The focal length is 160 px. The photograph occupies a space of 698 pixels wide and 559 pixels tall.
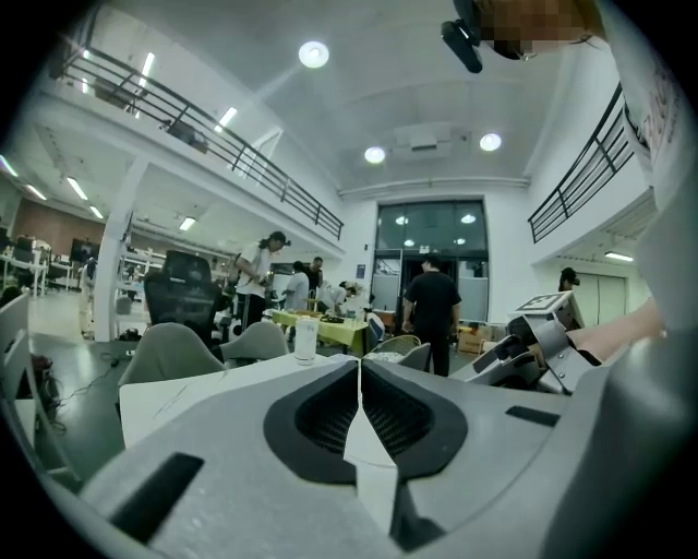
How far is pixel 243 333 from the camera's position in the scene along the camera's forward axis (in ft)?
3.335

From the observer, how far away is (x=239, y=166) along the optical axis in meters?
2.511

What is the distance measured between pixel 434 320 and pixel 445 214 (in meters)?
4.697

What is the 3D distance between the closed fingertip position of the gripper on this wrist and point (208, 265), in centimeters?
123.9

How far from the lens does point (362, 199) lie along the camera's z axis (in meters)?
5.930

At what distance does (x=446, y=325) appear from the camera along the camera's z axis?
1.684 meters

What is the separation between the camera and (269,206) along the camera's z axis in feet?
10.026

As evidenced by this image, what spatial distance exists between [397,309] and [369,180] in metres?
4.641

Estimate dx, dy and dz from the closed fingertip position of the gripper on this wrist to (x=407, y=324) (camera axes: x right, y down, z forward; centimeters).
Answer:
(61.6, 48.6, 179.0)

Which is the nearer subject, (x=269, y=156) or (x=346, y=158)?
(x=269, y=156)

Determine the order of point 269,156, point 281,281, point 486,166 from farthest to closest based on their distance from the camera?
point 281,281 → point 486,166 → point 269,156

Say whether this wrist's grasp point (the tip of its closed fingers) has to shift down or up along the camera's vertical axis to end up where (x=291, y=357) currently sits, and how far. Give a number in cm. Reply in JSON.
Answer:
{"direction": "down", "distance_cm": 27.9}

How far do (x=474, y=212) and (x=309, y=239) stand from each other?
5.310 meters

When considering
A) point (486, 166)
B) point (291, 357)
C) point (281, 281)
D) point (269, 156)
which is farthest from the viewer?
point (281, 281)

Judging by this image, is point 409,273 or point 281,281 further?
point 281,281

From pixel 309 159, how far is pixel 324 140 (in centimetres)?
76.4

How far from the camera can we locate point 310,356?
606mm

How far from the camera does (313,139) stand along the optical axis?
3867 millimetres

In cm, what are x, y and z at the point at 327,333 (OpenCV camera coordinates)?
(-28.1, 54.7, 162.6)

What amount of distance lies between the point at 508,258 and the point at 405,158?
4.243m

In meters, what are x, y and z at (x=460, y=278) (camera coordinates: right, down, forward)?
(3.213, -0.031, 4.549)

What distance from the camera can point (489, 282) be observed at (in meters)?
4.062

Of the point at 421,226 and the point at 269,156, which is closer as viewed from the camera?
the point at 269,156

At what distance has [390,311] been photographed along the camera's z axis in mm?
4931

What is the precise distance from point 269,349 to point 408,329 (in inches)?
59.54

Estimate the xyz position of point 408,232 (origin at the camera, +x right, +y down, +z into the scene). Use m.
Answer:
(1.808, -1.636, 5.367)

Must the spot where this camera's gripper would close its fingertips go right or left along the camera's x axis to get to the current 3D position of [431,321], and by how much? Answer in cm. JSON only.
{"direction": "right", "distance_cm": 82.8}
